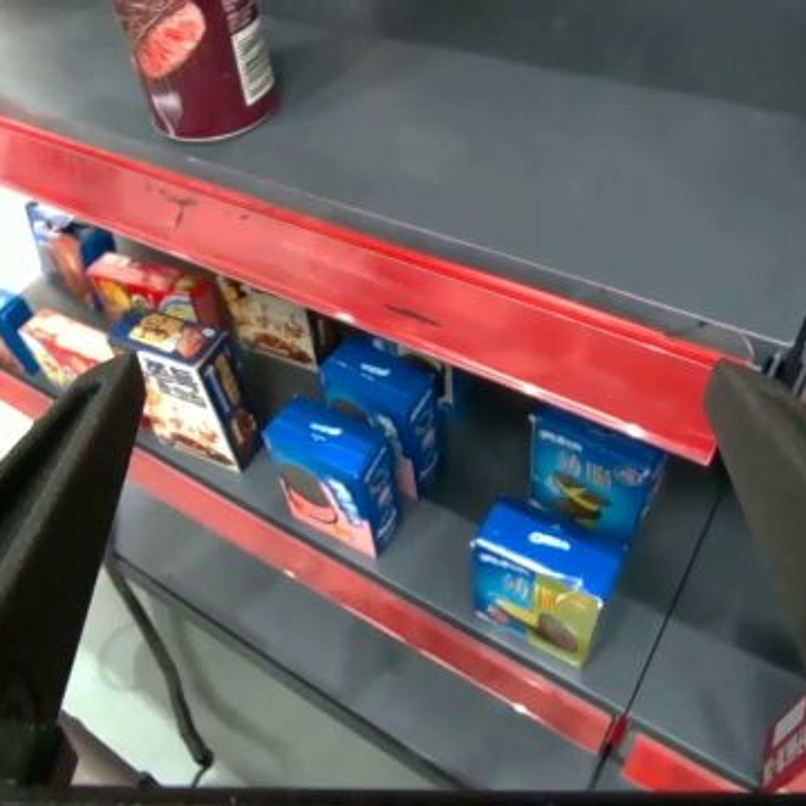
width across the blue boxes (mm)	134
